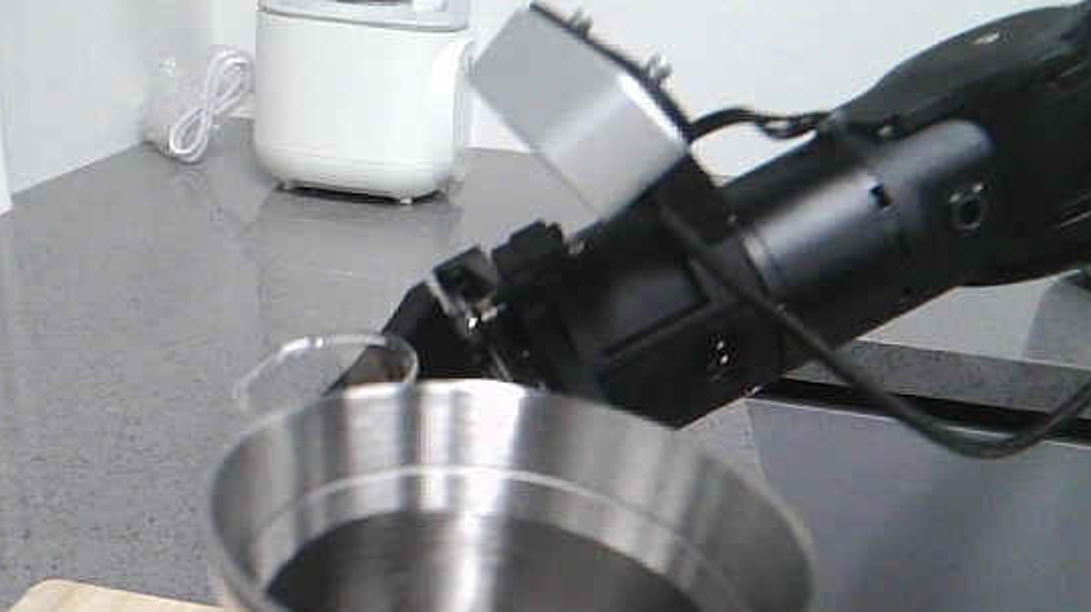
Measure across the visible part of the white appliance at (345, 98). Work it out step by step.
Physical size ≈ 20.5 cm
Edge pixels: (256, 98), (468, 98)
Size in pixels = 468 − 256 = 212 px
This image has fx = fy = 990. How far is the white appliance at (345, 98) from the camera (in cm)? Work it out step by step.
Distance = focal length × physical size / size in pixels = 990 × 20.5 / 212 = 95.7 cm
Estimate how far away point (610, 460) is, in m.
0.108
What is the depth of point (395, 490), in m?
0.109
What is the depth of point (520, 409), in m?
0.110
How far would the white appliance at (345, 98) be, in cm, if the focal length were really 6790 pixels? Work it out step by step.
Distance = focal length × physical size / size in pixels = 6790 × 20.5 / 212 = 656.6 cm
